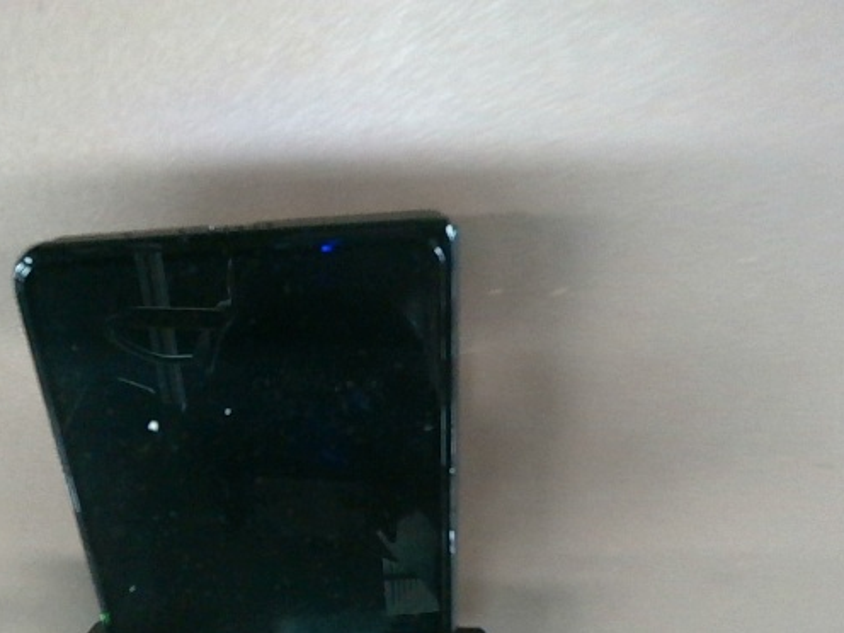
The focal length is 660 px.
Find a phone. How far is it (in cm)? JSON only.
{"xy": [245, 382], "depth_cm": 11.0}
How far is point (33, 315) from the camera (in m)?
0.108
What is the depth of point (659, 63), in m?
0.111
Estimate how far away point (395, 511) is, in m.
0.119
